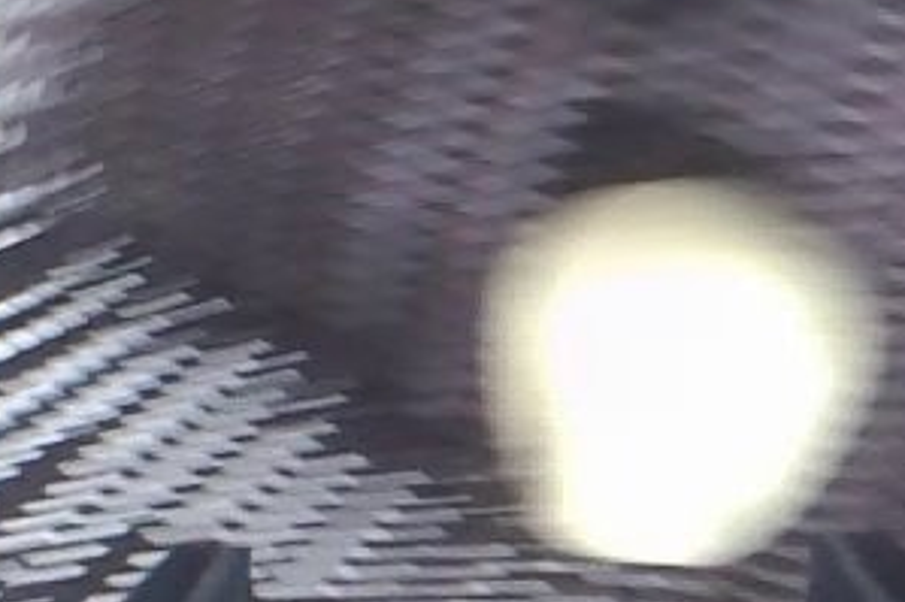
Hey, how wide's the pastry at x=673, y=364? Answer in a sentence.
To grasp the pastry at x=673, y=364, the gripper must open about 2.7 inches.
Estimate how far from the lens the pastry at x=673, y=364 is. Answer in a sentence.
The pastry at x=673, y=364 lies at roughly 10.3 inches from the camera.
